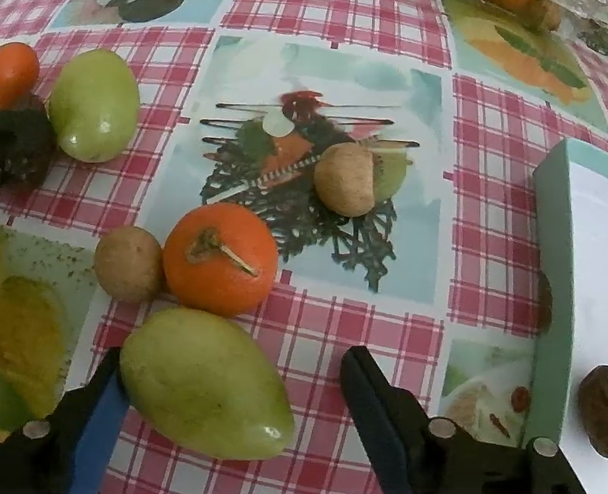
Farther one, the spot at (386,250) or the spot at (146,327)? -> spot at (386,250)
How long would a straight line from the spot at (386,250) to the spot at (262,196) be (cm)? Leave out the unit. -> 5.1
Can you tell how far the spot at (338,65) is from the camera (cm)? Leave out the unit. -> 17.0
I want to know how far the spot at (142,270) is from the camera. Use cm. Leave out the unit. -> 11.1
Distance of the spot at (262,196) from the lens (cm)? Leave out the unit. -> 14.5
